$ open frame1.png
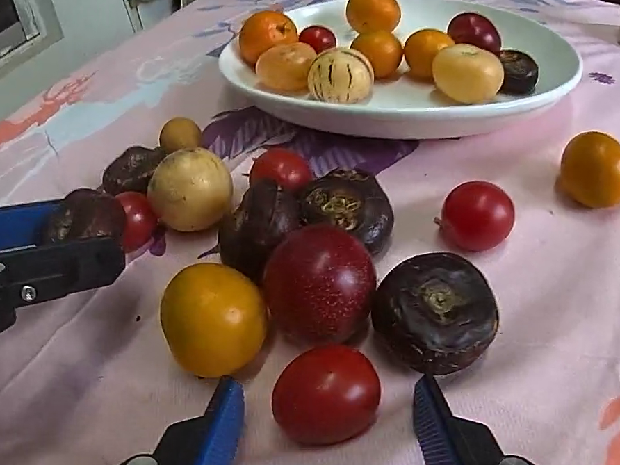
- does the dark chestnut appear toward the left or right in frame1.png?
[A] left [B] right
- B
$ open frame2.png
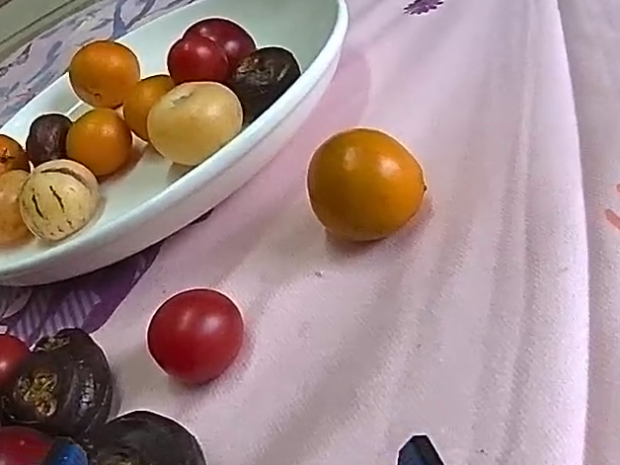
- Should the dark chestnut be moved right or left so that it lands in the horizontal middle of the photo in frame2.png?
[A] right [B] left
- A
